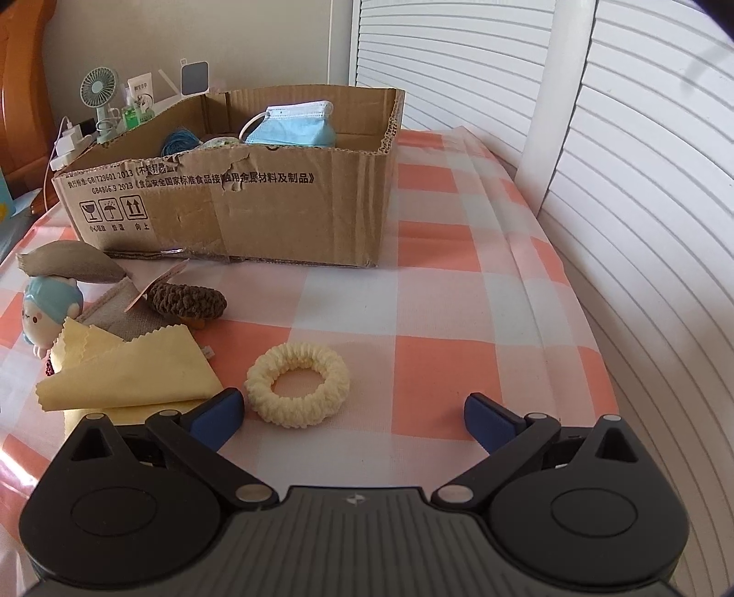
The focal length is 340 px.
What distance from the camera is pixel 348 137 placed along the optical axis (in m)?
0.360

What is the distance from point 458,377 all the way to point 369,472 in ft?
0.213

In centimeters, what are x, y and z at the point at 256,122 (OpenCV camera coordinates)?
(-12.4, -24.0, 36.8)

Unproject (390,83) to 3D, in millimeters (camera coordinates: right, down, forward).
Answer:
(78, -522, 643)

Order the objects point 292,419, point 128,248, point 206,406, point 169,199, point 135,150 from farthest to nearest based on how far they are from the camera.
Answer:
1. point 135,150
2. point 128,248
3. point 169,199
4. point 292,419
5. point 206,406

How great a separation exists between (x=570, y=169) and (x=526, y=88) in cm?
14.4

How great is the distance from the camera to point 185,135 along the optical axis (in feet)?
0.988

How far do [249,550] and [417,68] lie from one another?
28.22 inches

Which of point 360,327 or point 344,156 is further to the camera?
point 360,327

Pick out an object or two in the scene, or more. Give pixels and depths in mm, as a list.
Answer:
- cloth (133, 368): 130 mm
- scrunchie (298, 384): 160 mm

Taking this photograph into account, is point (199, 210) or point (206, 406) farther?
point (199, 210)

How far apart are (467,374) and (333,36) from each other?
3.313 feet

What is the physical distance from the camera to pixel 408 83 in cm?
57.4

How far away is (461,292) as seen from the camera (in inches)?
7.99

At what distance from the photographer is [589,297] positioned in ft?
0.948

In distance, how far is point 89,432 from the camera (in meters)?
0.066

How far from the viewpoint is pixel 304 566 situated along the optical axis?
1.56 inches

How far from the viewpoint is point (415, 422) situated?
5.81 inches
